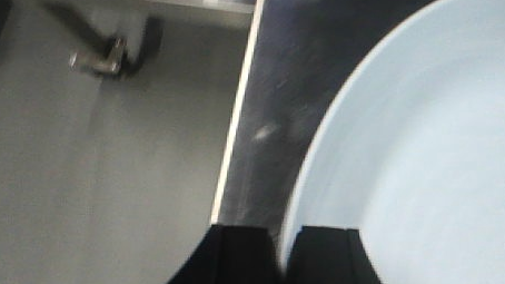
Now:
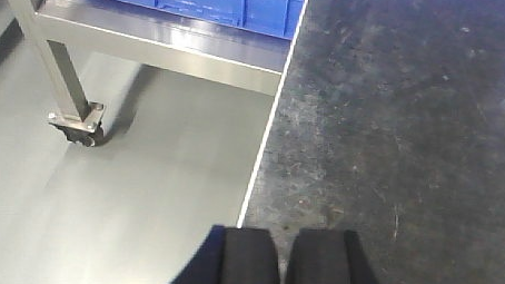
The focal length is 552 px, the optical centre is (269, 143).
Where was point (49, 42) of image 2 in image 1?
[41, 2]
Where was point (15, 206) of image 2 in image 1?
[62, 152]
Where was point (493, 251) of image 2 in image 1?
out of view
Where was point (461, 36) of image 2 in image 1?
hidden
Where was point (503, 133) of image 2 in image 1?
out of view
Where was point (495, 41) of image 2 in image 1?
out of view
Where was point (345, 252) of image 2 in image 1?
on the gripper
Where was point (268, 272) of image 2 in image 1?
on the gripper
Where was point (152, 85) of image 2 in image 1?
out of view
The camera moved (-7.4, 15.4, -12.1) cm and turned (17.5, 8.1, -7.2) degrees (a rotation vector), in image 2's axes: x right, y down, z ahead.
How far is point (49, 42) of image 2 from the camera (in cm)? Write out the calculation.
In image 1: (41, 2)
Lens distortion: small
With the camera's turn undone = (41, 2) rotated by (-17.5, -8.1, 7.2) degrees = (-36, 137)
Disparity in y = 137 - 42 = 95 px
Pixels from centre = 137 - 143 = -6 px
Depth = (focal length × move down - pixels from centre × move ahead) / disparity = (552 × 15.4 - (-6) × (-12.1)) / 95 = (8500.8 - 72.6) / 95 = 8428.2 / 95 = 88.7 cm
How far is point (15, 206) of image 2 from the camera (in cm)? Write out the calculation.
In image 1: (62, 152)
Lens distortion: small
With the camera's turn undone = (62, 152) rotated by (-17.5, -8.1, 7.2) degrees = (-57, 298)
Disparity in y = 298 - 206 = 92 px
Pixels from centre = 298 - 143 = 155 px
Depth = (focal length × move down - pixels from centre × move ahead) / disparity = (552 × 15.4 - 155 × (-12.1)) / 92 = (8500.8 - (-1875.5)) / 92 = 10376.3 / 92 = 112.8 cm
